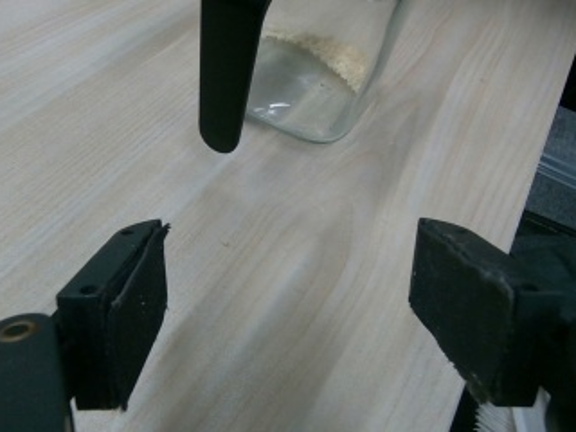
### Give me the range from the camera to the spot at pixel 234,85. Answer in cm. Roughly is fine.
12

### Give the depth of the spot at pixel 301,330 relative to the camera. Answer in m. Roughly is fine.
0.13

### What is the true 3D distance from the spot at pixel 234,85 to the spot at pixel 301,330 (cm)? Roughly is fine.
8

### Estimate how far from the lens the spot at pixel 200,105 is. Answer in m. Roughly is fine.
0.13

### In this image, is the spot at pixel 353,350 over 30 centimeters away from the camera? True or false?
false

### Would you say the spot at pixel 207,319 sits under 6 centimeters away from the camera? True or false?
false

